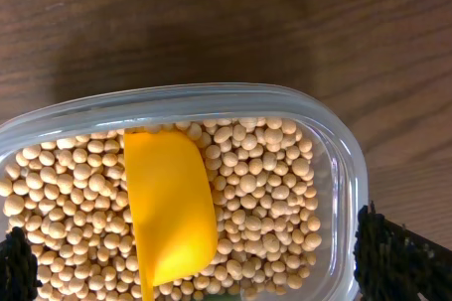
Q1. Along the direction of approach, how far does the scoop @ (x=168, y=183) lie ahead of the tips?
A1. 0.039 m

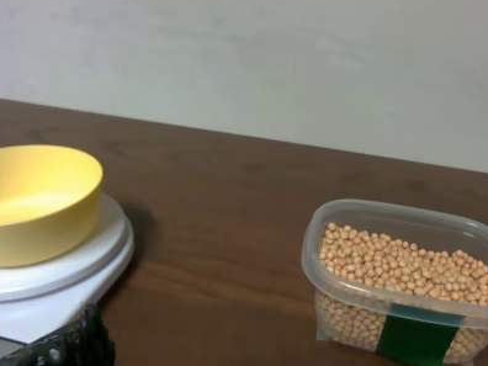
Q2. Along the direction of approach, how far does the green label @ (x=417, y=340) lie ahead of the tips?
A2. 0.132 m

